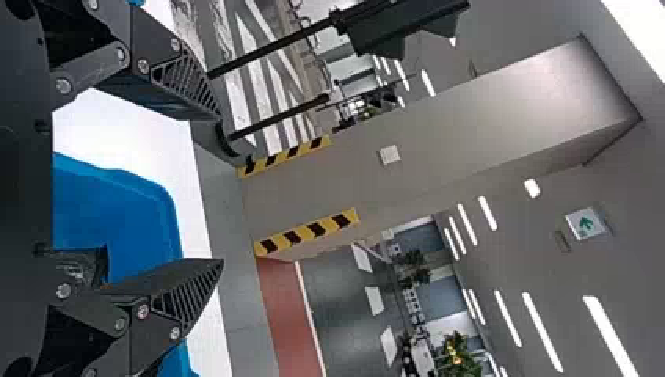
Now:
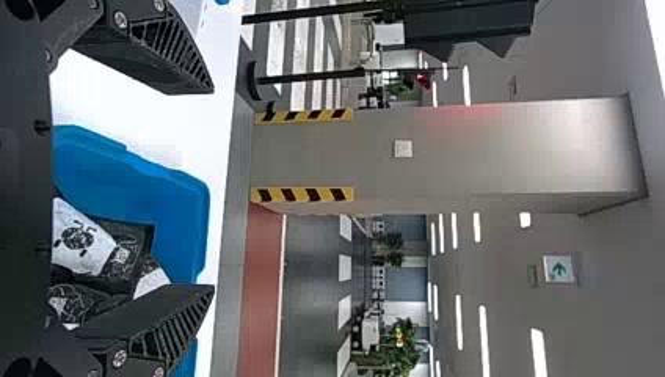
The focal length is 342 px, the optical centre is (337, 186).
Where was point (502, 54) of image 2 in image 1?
[450, 35]
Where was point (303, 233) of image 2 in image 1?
[321, 276]
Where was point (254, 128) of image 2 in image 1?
[239, 183]
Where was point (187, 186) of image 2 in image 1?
[132, 188]
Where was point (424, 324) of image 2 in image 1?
[473, 333]
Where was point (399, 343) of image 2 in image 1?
[455, 360]
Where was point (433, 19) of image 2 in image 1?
[374, 22]
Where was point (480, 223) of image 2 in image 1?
[490, 208]
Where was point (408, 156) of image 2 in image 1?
[396, 159]
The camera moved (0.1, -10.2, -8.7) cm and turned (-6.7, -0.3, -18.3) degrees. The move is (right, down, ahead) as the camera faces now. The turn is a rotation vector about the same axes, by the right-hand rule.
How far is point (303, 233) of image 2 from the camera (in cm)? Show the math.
In image 1: (321, 276)
Lens distortion: small
With the camera's turn undone = (321, 276) rotated by (6.7, 0.3, 18.3) degrees = (303, 226)
Shift in y = 226 - 233 = -7 px, too small to triangulate
Depth ≈ 432.4 cm
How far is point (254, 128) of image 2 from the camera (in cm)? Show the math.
In image 1: (239, 183)
Lens distortion: small
With the camera's turn undone = (239, 183) rotated by (6.7, 0.3, 18.3) degrees = (252, 113)
Shift in y = 113 - 128 = -15 px
Pixels from centre = 113 - 186 = -73 px
Depth = (focal length * move down - pixels from centre * move ahead) / shift = (342 * (-10.2) - (-73) * (-8.7)) / (-15) = (-3488.4 - 635.1) / (-15) = -4123.5 / (-15) = 274.9 cm
